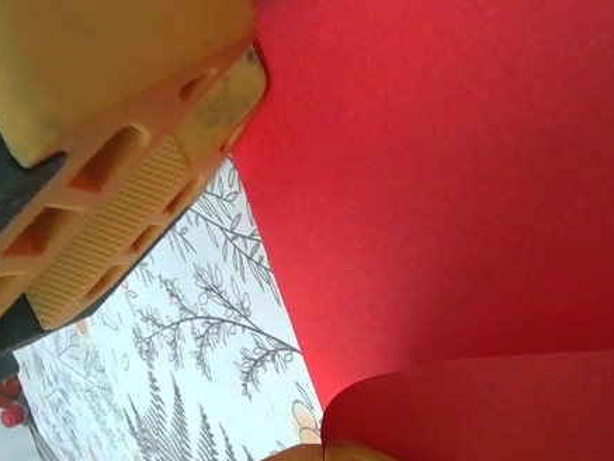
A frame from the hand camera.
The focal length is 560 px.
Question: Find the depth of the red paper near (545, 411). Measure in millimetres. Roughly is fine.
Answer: 65 mm or so.

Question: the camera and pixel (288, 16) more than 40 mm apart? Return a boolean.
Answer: True

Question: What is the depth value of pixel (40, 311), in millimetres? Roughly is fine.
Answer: Roughly 101 mm.

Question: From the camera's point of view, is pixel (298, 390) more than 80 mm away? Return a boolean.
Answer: True

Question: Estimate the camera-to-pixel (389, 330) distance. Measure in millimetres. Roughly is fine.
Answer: I'd estimate 95 mm.

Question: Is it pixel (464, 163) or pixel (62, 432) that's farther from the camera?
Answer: Looks like pixel (62, 432).

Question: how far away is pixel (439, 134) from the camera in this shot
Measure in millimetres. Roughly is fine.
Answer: The camera is 76 mm from pixel (439, 134).

